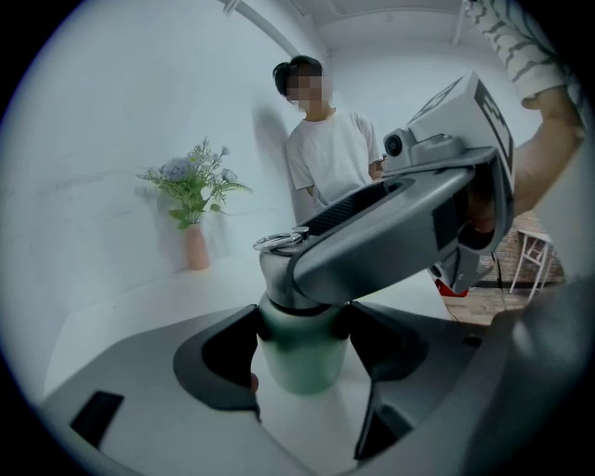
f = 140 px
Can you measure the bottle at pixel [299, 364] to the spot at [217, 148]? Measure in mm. 564 mm
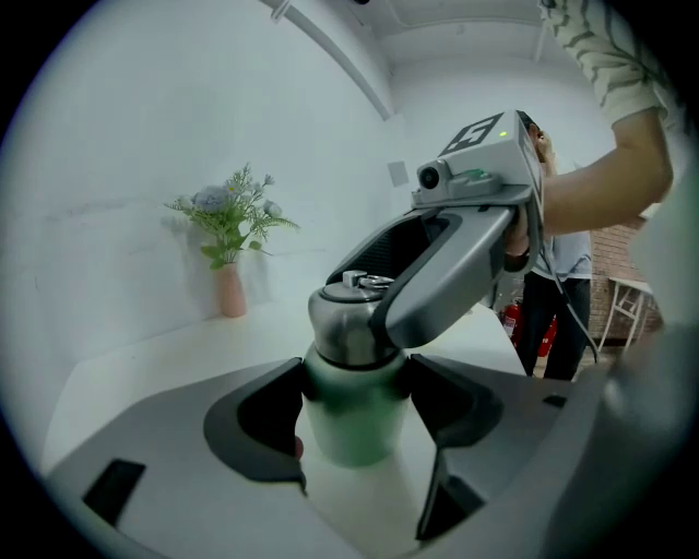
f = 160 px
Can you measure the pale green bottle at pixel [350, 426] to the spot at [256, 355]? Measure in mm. 211 mm
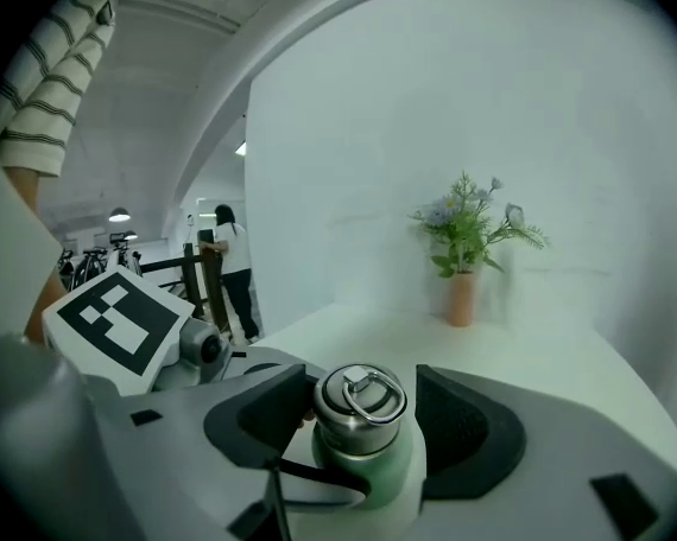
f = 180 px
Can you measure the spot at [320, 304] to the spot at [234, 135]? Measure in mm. 3400 mm
